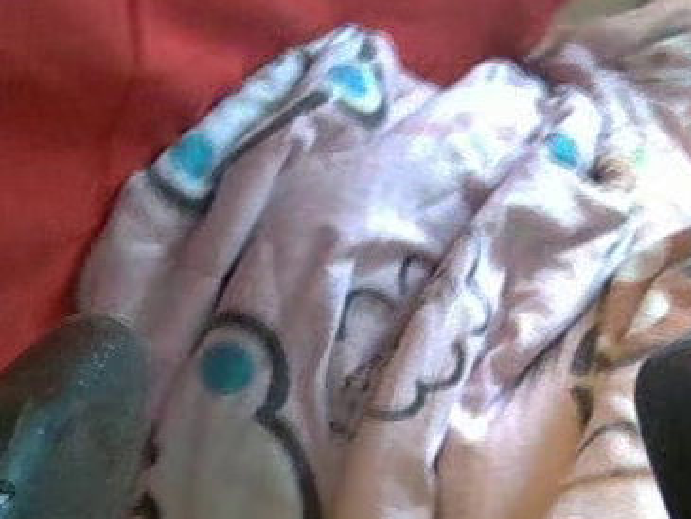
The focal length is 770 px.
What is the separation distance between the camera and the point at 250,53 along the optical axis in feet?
1.353

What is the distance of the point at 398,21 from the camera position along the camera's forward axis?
0.553 m

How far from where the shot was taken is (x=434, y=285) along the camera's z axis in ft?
1.275

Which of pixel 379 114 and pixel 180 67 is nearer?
pixel 180 67

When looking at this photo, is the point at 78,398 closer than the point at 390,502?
Yes

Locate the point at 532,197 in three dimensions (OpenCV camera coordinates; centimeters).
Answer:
(10.3, -3.3, 42.5)

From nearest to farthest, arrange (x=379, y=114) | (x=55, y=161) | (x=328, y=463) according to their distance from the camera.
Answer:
(x=55, y=161) < (x=328, y=463) < (x=379, y=114)

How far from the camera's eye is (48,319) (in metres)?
0.372

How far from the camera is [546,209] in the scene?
16.73 inches

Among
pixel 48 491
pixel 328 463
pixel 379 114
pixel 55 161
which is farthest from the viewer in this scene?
pixel 379 114

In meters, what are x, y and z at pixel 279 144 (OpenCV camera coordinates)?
(-0.035, -0.059, 0.400)

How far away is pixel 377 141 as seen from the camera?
0.424 meters

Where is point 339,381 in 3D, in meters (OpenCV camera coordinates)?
(-0.003, 0.060, 0.367)

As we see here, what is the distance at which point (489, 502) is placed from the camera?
0.322m

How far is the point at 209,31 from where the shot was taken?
14.01 inches

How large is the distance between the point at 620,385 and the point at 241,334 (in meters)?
0.177

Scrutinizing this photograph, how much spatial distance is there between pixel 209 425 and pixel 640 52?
675 mm

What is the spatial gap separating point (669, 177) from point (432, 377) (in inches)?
10.79

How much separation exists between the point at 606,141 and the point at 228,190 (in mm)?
279

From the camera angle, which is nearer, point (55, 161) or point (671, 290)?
point (55, 161)

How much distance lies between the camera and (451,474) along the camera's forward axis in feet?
1.117

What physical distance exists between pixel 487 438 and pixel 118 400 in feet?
0.934

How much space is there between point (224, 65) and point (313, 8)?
0.083 metres
